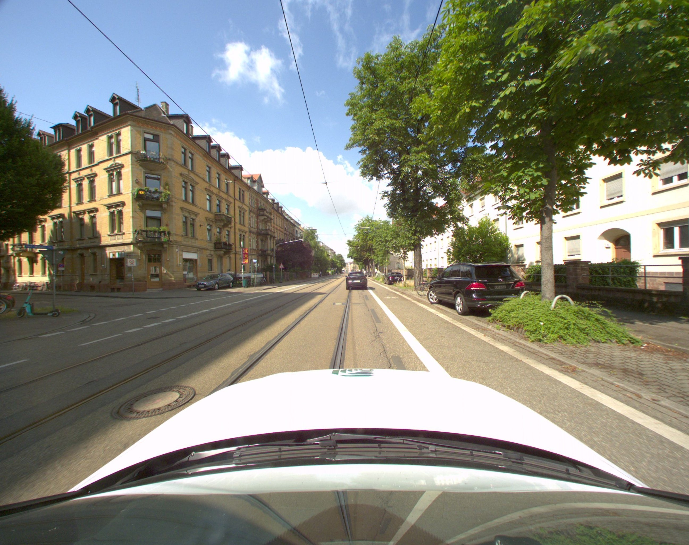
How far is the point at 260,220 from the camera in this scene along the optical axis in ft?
159

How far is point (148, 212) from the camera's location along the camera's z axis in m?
24.2

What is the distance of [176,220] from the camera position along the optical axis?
82.9 ft

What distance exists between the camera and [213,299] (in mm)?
15697

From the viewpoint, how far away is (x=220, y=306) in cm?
1198

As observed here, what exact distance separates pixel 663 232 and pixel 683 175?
3423mm

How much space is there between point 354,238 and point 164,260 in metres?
44.2

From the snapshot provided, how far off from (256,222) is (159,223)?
2245 cm

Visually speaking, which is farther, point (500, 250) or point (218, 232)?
point (218, 232)

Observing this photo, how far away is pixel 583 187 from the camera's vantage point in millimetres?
7951

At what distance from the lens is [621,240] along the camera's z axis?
15.1 metres

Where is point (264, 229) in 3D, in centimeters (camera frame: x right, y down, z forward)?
(-1668, -800, 5045)

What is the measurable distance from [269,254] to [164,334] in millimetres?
41963

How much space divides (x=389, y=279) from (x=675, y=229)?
19523 mm

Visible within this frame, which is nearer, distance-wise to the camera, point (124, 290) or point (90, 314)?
point (90, 314)

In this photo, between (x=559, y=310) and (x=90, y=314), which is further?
(x=90, y=314)

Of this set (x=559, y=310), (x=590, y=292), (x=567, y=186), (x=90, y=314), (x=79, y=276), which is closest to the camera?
(x=559, y=310)

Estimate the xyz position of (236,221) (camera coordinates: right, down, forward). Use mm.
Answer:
(-16791, -7305, 38531)

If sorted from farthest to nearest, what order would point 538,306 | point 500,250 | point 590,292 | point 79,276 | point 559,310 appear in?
1. point 79,276
2. point 500,250
3. point 590,292
4. point 538,306
5. point 559,310

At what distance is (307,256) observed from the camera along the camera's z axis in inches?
2093

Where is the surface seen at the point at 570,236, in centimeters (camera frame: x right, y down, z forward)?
(1503, -228, 1751)

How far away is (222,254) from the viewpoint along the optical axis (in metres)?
34.0

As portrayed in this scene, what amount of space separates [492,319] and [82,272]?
124 feet
